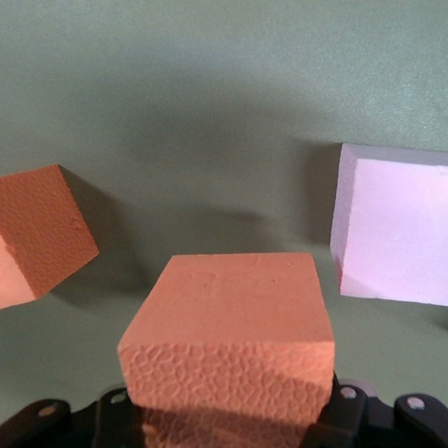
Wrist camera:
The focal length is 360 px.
Question: Would pulling the pink block at (421, 215) to the left bring it closer to the centre of the photo?
Answer: yes

Question: If a second camera were placed far out along the first camera's view direction, facing back at it, which object would it see as closer, the orange matte foam cube at (231, 336) or the orange block at (29, 238)?
Answer: the orange block

Question: A sideways reach starts at the orange matte foam cube at (231, 336) and ends at the orange block at (29, 238). Which image direction is that, right or left?
Answer: left

Question: To crop away whatever lies beyond the orange block at (29, 238), on the side opposite the pink block at (421, 215), which edge of the image would you trim, right or left?
Answer: left

Question: If y increases upward from the bottom of the image, is the y of the pink block at (421, 215) minus the y of the orange matte foam cube at (231, 336) negative or positive?
Answer: positive

Question: Would the orange block at (29, 238) need a longer hook than the orange matte foam cube at (231, 336) to pull it in to the camera?
Answer: yes

